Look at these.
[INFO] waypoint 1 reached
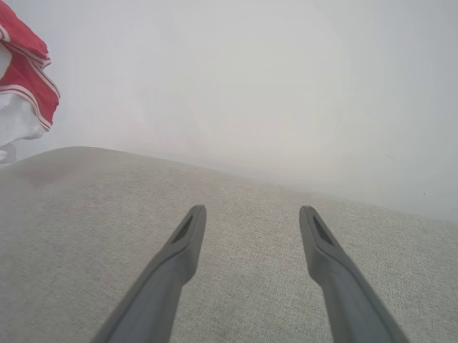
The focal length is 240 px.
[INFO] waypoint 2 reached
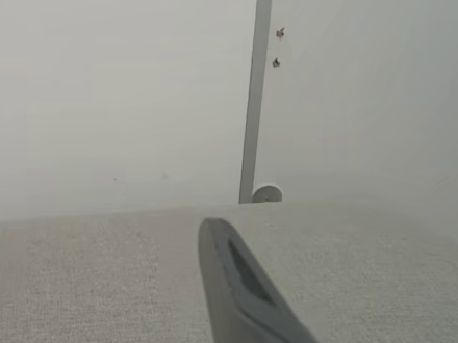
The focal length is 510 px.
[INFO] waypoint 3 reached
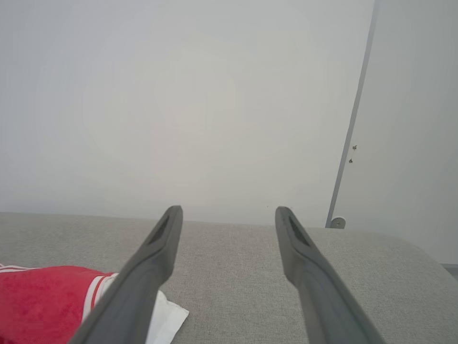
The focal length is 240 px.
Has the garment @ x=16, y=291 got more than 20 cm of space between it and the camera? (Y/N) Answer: Y.
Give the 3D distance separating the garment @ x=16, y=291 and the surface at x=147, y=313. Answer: 29.0 cm.
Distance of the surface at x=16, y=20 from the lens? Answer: 48.9 cm.
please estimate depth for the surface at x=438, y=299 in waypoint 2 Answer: 42.7 cm.
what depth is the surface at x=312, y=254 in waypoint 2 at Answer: 46.0 cm.
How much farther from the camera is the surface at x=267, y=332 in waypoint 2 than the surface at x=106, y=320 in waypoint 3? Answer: 2.5 cm.
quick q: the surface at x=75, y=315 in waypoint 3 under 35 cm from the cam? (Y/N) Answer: Y.
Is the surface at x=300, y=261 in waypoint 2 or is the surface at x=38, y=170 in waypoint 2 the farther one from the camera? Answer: The surface at x=38, y=170 in waypoint 2.
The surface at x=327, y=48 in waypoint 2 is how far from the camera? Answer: 73.8 cm.
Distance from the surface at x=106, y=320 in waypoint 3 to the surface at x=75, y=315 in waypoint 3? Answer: 26.0 cm.
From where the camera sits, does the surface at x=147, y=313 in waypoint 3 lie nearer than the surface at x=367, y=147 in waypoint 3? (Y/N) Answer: Y.
